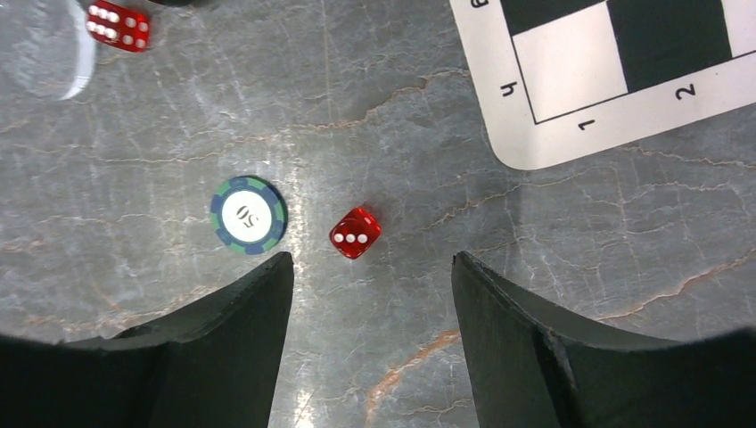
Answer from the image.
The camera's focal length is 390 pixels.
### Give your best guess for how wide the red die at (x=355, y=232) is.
2.1 cm.

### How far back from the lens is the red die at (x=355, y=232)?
17.1 cm.

